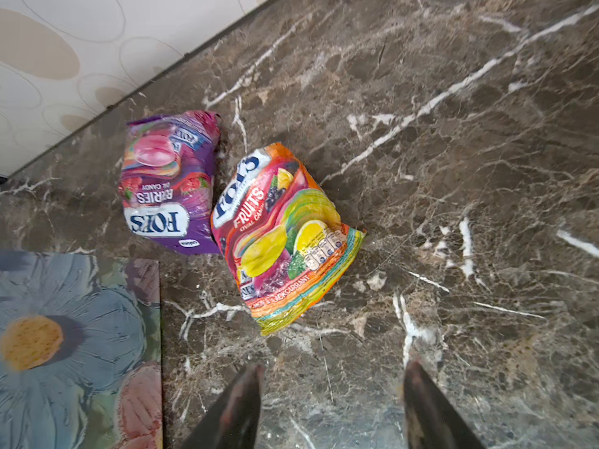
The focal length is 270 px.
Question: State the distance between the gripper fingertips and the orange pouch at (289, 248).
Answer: The orange pouch at (289, 248) is 11.8 centimeters away.

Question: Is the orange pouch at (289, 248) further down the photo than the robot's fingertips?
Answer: No.

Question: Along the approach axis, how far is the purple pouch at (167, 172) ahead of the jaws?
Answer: Roughly 22.1 centimeters ahead of the tips.

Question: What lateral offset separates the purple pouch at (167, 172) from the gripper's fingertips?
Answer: 17.7 centimeters left or so.

